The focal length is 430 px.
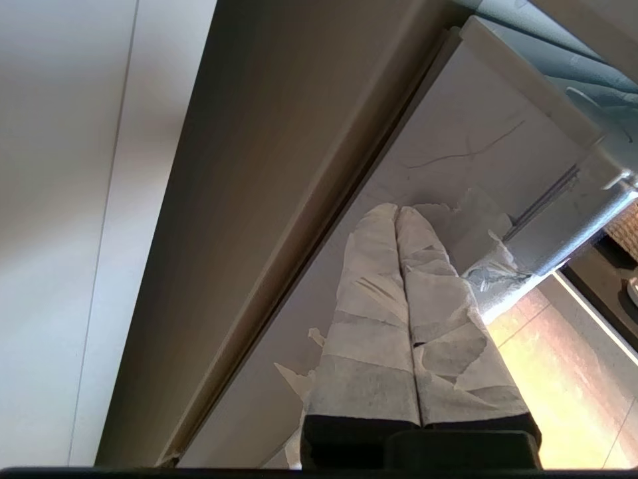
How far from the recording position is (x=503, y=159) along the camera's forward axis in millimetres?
148

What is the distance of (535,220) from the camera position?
0.478 ft

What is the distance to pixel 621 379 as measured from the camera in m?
0.58

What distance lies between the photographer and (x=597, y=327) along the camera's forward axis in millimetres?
608

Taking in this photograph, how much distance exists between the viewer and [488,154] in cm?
15.1

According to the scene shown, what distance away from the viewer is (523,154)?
143 millimetres
